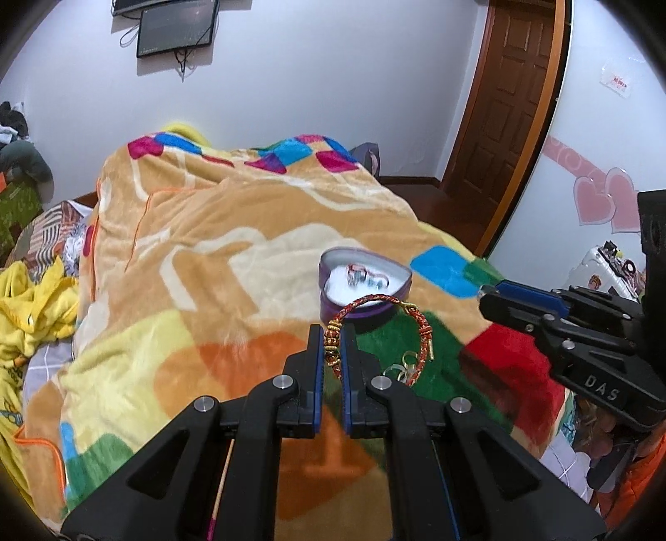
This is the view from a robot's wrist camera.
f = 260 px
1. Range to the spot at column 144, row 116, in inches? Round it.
35in
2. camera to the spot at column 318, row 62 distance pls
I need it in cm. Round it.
111cm
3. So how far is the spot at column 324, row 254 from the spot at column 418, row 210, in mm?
1678mm
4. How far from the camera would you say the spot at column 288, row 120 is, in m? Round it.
1.31m
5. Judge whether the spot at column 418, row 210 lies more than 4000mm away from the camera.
no
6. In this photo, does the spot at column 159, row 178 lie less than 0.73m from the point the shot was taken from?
yes
